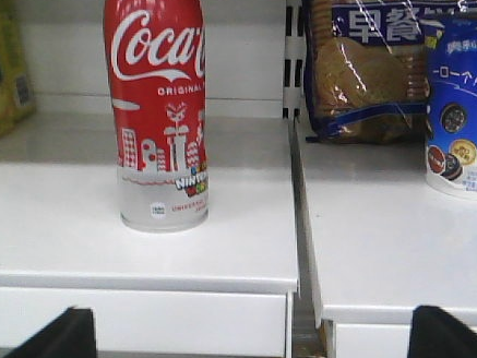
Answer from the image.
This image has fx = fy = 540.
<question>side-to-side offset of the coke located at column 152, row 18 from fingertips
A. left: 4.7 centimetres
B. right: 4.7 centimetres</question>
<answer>A</answer>
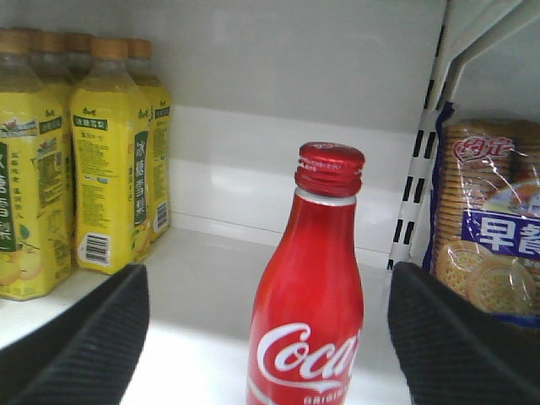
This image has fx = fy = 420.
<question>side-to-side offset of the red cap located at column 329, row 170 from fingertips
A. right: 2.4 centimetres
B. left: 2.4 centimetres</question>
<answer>A</answer>
